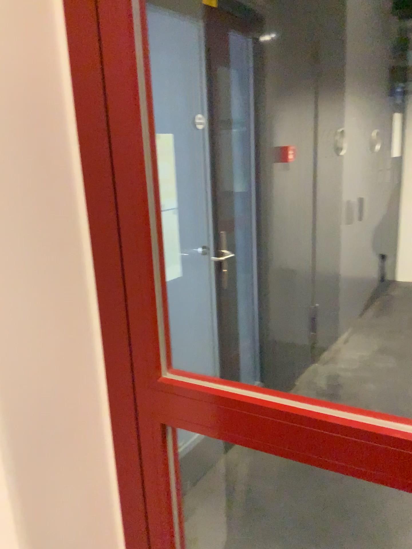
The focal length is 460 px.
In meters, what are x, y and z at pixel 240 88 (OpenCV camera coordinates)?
(0.17, -0.87, 2.20)

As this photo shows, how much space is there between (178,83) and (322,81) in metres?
1.98

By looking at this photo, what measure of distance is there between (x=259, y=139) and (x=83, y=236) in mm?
1858

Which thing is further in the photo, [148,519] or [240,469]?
[240,469]

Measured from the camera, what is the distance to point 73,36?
77 centimetres

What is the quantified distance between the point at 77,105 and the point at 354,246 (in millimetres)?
3157

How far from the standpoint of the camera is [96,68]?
0.77m

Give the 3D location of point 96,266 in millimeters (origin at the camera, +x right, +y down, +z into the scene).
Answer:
(-209, -5, 877)

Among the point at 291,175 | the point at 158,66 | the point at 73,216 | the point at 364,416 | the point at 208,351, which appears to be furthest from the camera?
the point at 291,175

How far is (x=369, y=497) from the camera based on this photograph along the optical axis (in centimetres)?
201

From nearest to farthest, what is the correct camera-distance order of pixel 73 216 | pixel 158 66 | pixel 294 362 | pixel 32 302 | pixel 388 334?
1. pixel 32 302
2. pixel 73 216
3. pixel 158 66
4. pixel 294 362
5. pixel 388 334

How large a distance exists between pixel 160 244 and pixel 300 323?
6.94ft

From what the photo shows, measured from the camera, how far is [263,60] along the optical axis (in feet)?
7.97

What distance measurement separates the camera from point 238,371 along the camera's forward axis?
2.55 meters

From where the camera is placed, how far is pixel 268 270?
2.76m

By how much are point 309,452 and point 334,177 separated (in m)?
2.62

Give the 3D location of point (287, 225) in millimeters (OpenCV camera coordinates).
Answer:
(484, -254, 2674)

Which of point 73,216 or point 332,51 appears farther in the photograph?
point 332,51

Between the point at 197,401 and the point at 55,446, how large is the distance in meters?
0.28

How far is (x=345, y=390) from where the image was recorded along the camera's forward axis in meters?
2.91

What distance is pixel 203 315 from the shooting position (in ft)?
5.14

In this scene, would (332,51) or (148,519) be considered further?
(332,51)

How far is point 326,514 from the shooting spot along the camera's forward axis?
1.94m
